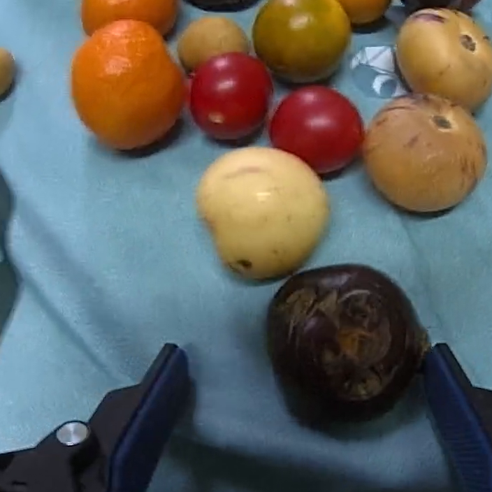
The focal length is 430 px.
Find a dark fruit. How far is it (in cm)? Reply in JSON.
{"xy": [344, 335], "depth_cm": 10.9}
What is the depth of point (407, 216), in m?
0.148
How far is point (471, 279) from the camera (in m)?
0.141
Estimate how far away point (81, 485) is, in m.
0.060
